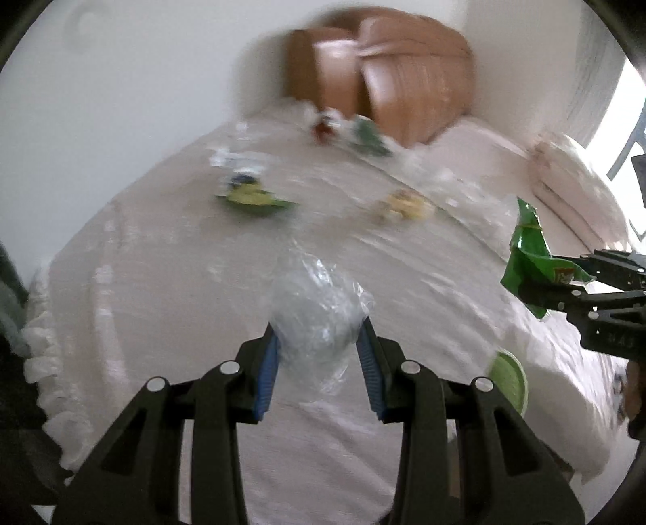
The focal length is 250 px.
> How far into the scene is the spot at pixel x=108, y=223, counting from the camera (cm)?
The spot at pixel x=108, y=223 sits about 29.3 centimeters away.
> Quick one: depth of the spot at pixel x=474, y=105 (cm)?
Roughly 117.7 centimeters.
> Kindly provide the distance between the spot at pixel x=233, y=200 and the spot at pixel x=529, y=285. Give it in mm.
Looks like 312 millimeters.
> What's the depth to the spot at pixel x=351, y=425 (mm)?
I'd say 183 millimeters.
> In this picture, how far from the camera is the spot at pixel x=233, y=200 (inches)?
The spot at pixel x=233, y=200 sits about 11.5 inches away.
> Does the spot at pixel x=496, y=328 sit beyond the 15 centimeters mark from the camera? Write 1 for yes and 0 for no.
1
